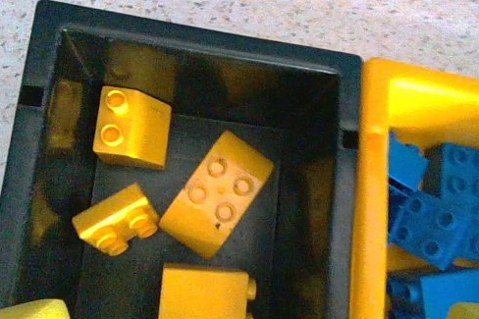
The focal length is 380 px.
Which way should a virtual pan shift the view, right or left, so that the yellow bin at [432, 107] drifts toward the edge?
left
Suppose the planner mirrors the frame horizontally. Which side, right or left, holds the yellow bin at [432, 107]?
left
